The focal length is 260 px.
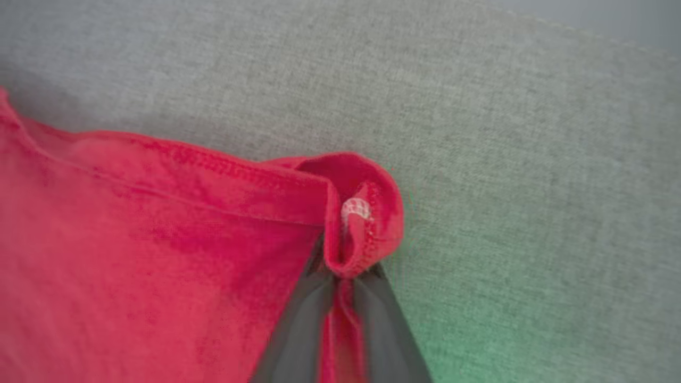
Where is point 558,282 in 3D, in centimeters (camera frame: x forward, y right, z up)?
(11.0, 9.2, -3.9)

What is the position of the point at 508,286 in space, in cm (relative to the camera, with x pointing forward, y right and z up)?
(11.1, 7.1, -4.1)

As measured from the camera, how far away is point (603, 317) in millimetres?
108

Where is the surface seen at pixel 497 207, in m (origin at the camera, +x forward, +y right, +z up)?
(0.115, 0.068, -0.007)

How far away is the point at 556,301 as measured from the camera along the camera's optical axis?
0.362ft

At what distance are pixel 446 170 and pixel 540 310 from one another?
0.230 feet

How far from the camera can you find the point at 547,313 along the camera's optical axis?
109mm

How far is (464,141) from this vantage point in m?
0.117

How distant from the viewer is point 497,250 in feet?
0.370

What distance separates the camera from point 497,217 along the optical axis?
0.114m

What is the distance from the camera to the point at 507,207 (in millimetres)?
115

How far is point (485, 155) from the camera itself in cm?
11.5

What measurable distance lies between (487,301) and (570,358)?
0.043m

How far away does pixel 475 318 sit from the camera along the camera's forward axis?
4.24 inches
